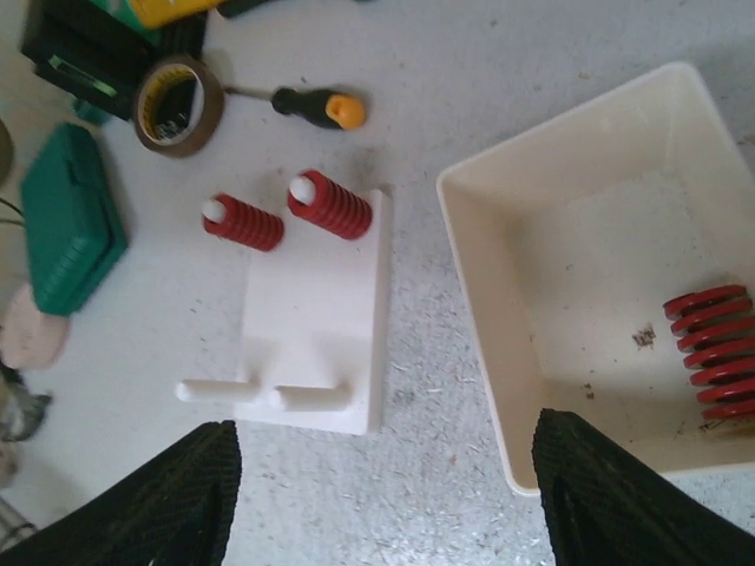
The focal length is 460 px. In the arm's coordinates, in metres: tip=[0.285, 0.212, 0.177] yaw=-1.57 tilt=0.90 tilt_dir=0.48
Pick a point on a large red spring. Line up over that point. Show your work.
Large red spring: at (714, 321)
Where the gripper would land: (510, 432)
Offset right in the picture ≈ 0.075 m
Offset up in the picture ≈ 0.043 m
Picture right, in the arm's axes = (cos(yaw), sin(yaw)) = (cos(-1.57), sin(-1.57)) = (0.001, -1.000)
Picture up, in the arm's axes = (-sin(yaw), cos(yaw)) = (1.000, 0.001)
Move = offset right × picture right + offset up × picture up = 0.075 × (0.001, -1.000) + 0.043 × (1.000, 0.001) = (0.043, -0.075) m
New position = tip + move = (0.285, 0.212) + (0.043, -0.075) = (0.328, 0.137) m
Length of the move = √(0.043² + (-0.075)²) = 0.086 m
Lined up before moving (within 0.02 m)? 0.086 ≥ 0.02, so no
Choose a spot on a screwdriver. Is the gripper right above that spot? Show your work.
Screwdriver: at (328, 109)
Where the gripper would land: (510, 432)
Offset right in the picture ≈ -0.123 m
Offset up in the picture ≈ 0.220 m
Picture right, in the arm's axes = (cos(yaw), sin(yaw)) = (cos(-1.57), sin(-1.57)) = (0.001, -1.000)
Picture up, in the arm's axes = (-sin(yaw), cos(yaw)) = (1.000, 0.001)
Move = offset right × picture right + offset up × picture up = -0.123 × (0.001, -1.000) + 0.220 × (1.000, 0.001) = (0.220, 0.123) m
New position = tip + move = (0.285, 0.212) + (0.220, 0.123) = (0.505, 0.335) m
Length of the move = √(0.220² + 0.123²) = 0.252 m
Lined up (within 0.02 m)? 0.252 ≥ 0.02, so no
